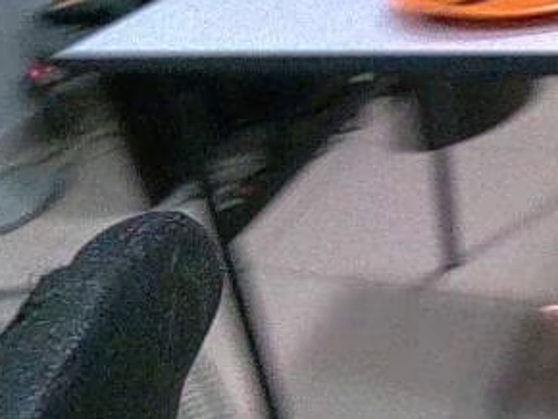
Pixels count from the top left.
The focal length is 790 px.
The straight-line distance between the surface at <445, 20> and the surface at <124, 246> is five hundred forty millimetres.
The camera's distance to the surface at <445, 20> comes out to five hundred eighty-six millimetres.
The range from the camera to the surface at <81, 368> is seventy millimetres.
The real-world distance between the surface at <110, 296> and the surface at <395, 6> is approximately five hundred ninety-seven millimetres.
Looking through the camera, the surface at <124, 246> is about eighty-seven millimetres away.
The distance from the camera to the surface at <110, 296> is seventy-eight millimetres.
